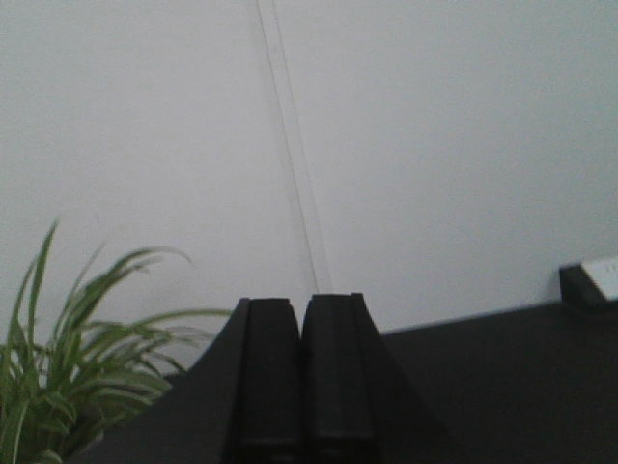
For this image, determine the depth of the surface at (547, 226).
87.8 centimetres

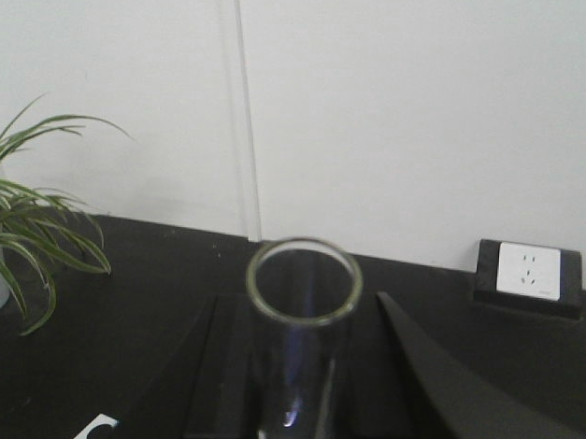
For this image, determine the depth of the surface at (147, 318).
75.0 centimetres

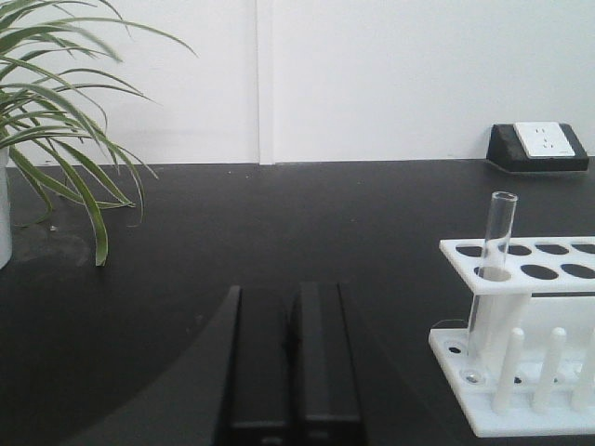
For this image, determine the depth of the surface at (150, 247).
54.6 centimetres

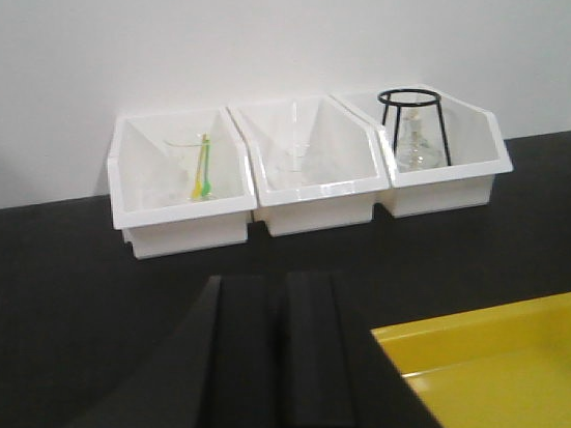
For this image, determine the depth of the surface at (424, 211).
64.9 centimetres

